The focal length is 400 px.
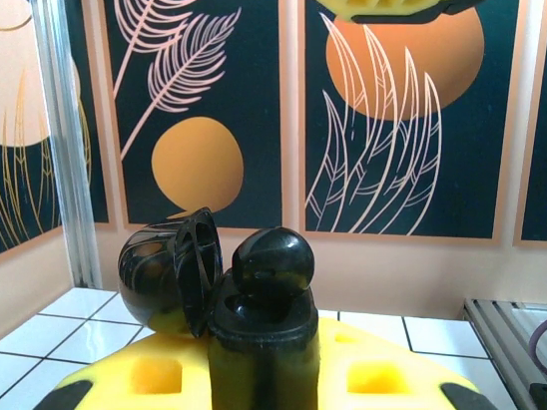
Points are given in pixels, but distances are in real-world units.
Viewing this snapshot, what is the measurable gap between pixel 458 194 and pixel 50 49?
0.746m

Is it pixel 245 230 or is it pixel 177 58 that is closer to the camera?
pixel 177 58

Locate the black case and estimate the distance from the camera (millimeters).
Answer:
[263,337], 64 millimeters

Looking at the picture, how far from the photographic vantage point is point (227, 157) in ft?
2.310

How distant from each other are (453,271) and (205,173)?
0.467 metres

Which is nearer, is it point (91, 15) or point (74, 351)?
point (74, 351)

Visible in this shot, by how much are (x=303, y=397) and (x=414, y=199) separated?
644 mm

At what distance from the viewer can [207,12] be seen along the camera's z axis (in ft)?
2.103

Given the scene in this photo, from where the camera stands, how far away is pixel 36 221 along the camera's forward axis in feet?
2.252

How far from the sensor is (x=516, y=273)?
666 mm

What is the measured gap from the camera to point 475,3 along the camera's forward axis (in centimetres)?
16.7

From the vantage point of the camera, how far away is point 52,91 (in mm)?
696

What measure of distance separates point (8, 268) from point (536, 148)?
861mm

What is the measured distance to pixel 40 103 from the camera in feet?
2.250

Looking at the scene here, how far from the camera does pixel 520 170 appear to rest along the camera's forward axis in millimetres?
624

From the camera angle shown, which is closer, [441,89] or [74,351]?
[74,351]

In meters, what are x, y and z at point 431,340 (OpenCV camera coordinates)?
(0.228, 0.196, 0.579)

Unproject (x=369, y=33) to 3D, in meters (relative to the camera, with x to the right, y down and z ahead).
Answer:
(0.149, -0.267, 0.609)
